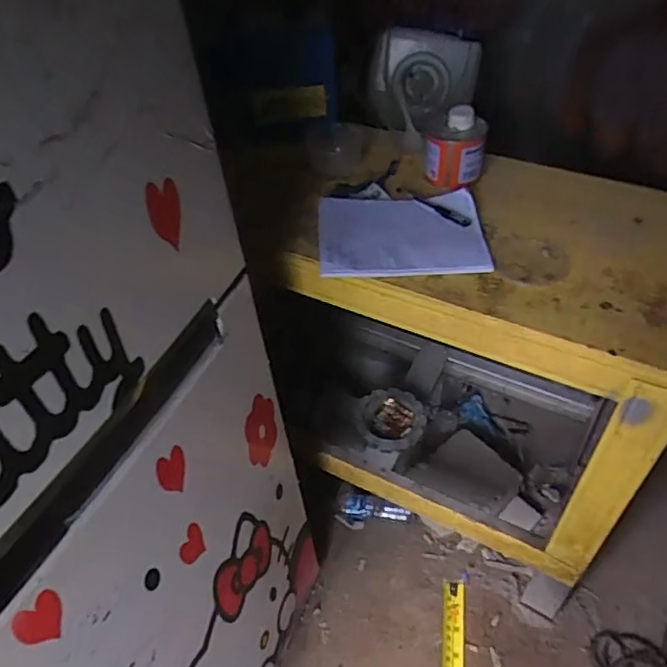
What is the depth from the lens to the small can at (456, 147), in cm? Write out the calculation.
Opposite edges: (456, 105), (456, 188)
Physical size across the view ≈ 13.9 cm
Apparent size = 188 − 105 = 83 px
Focal length ≈ 570 px
Distance from the camera = focal length × physical size ÷ apparent size = 570 × 13.9 ÷ 83 = 95.5 cm
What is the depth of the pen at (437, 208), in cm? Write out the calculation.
Opposite edges: (412, 195), (470, 224)
Physical size across the view ≈ 10.3 cm
Apparent size = √((470 − 412)² + (224 − 195)²) = 65 px
Distance from the camera = focal length × physical size ÷ apparent size = 570 × 10.3 ÷ 65 = 90.3 cm
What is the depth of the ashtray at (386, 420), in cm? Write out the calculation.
Opposite edges: (355, 420), (426, 420)
Physical size across the view ≈ 15.8 cm
Apparent size = 426 − 355 = 71 px
Distance from the camera = focal length × physical size ÷ apparent size = 570 × 15.8 ÷ 71 = 126.8 cm
